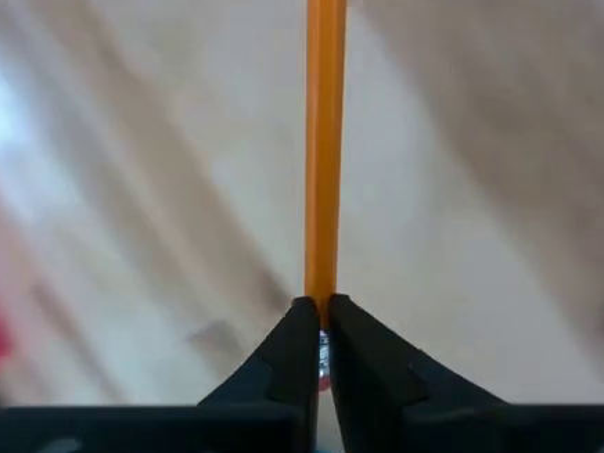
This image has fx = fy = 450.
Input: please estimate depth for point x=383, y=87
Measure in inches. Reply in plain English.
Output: The z-distance from the camera to point x=383, y=87 is 5 in.
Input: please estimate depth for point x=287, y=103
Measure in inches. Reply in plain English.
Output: The z-distance from the camera to point x=287, y=103 is 6 in.
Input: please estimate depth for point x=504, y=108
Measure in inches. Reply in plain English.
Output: The z-distance from the camera to point x=504, y=108 is 5 in.
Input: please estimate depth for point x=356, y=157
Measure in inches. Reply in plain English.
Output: The z-distance from the camera to point x=356, y=157 is 6 in.
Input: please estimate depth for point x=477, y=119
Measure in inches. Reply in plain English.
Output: The z-distance from the camera to point x=477, y=119 is 5 in.
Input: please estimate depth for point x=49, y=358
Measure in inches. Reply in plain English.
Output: The z-distance from the camera to point x=49, y=358 is 13 in.
